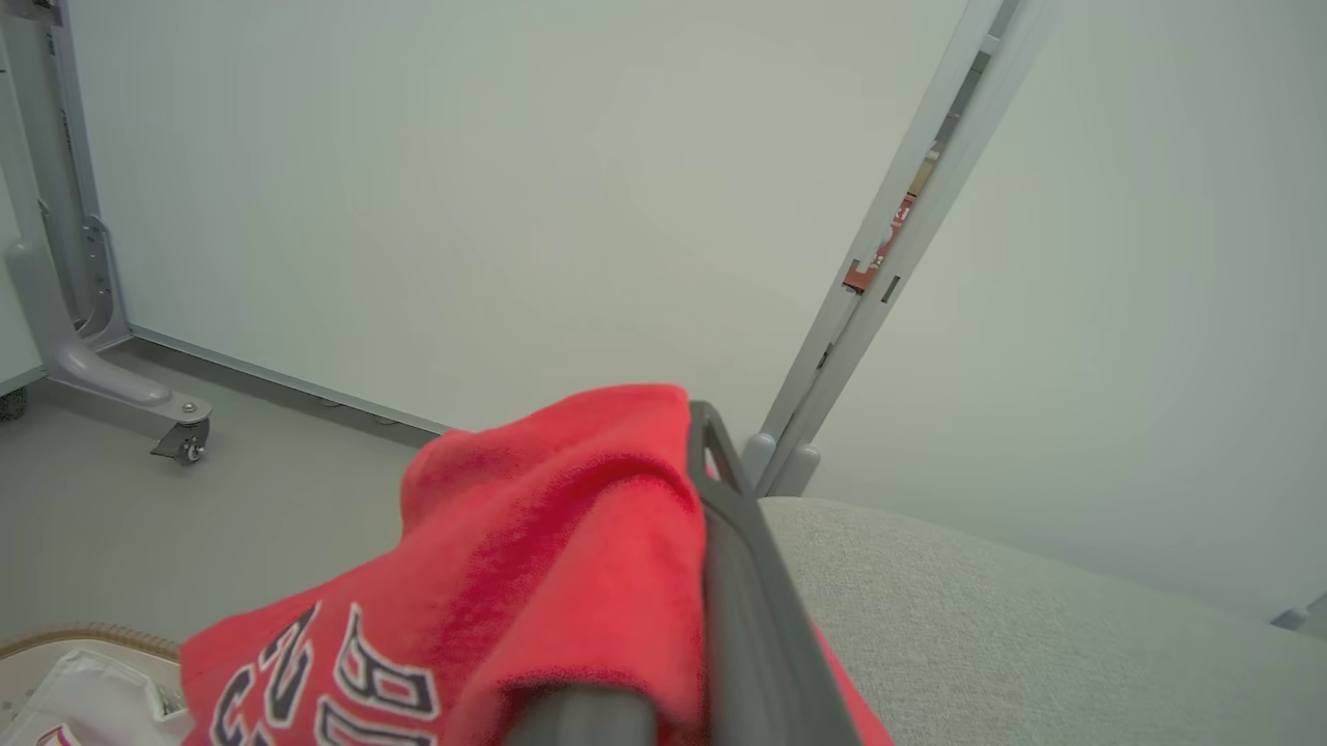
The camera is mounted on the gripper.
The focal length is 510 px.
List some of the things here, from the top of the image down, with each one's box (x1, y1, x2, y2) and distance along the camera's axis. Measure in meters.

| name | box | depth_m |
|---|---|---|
| white partition board | [808, 0, 1327, 619] | 0.621 |
| white partition board | [69, 0, 965, 434] | 0.612 |
| light gray sofa | [761, 497, 1327, 746] | 0.332 |

